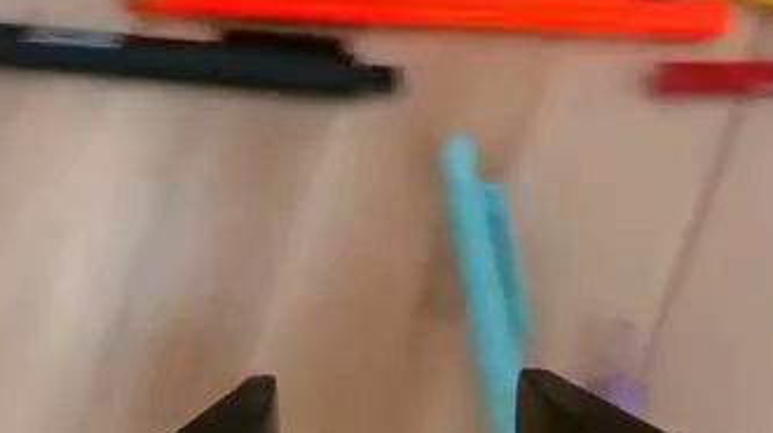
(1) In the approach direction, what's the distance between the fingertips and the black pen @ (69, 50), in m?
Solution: 0.083 m
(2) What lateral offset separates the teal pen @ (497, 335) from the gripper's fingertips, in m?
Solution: Right 0.030 m
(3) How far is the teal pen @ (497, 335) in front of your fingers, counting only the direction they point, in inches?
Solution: 2.5 in
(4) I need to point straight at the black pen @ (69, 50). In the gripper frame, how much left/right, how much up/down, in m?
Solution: Left 0.068 m / up 0.044 m
